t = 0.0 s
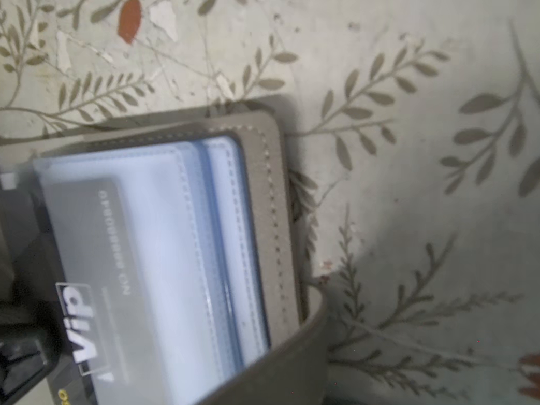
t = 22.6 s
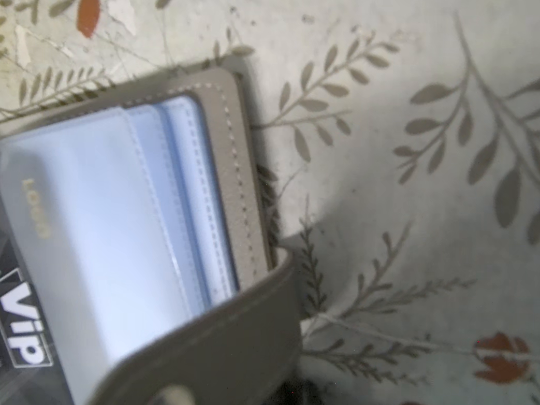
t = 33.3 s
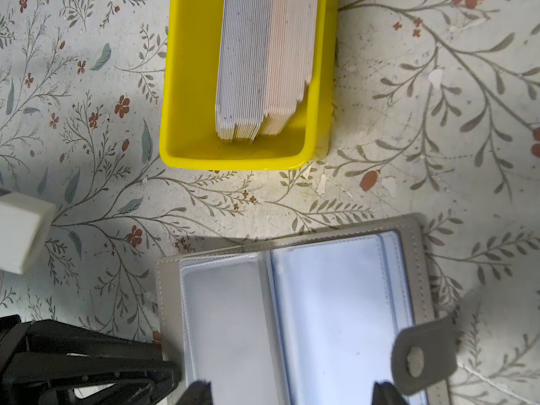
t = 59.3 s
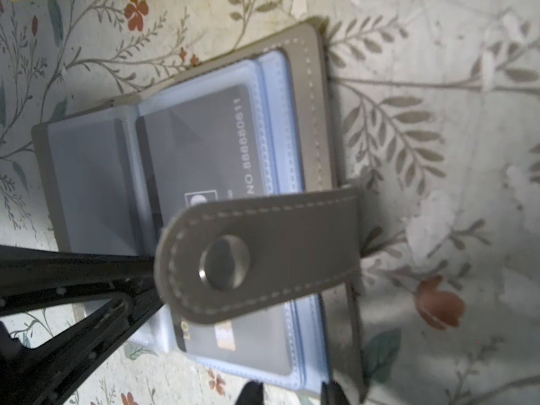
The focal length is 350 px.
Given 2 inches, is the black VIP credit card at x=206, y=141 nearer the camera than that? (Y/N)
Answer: N
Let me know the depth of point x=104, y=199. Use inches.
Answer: roughly 5.9 inches
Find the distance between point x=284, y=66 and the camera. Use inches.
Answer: roughly 3.7 inches
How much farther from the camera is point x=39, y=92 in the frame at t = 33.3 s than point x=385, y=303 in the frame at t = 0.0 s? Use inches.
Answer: 10.3 inches
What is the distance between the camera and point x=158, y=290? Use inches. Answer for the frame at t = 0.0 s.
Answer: roughly 3.7 inches
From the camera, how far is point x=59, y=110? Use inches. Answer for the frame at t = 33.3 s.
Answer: roughly 12.8 inches
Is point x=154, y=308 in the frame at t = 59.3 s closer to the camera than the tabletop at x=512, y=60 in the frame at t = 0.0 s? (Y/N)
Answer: N
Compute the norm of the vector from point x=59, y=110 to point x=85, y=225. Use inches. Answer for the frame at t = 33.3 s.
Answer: roughly 4.2 inches
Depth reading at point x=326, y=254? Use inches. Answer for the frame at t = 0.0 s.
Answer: roughly 3.4 inches
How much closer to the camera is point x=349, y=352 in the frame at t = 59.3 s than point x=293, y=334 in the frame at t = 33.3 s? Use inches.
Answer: 3.4 inches
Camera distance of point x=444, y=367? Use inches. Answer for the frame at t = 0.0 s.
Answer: roughly 3.2 inches
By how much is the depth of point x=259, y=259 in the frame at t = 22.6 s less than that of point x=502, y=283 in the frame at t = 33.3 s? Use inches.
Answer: 2.3 inches
